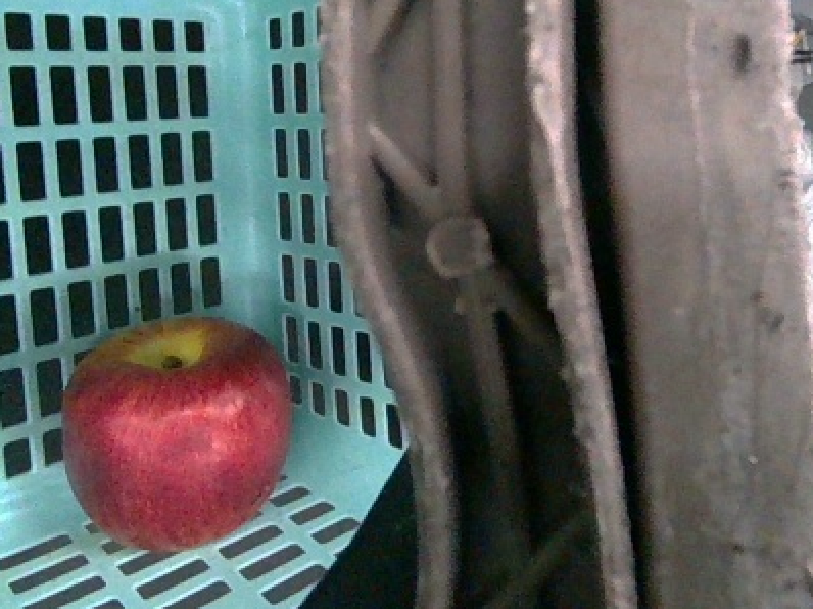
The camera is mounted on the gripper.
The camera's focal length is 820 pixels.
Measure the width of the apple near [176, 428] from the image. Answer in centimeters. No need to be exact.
7 centimeters

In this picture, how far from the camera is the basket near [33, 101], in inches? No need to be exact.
12 inches

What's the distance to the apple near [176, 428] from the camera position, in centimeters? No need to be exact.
26 centimeters

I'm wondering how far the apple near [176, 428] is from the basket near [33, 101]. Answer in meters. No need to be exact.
0.13 meters

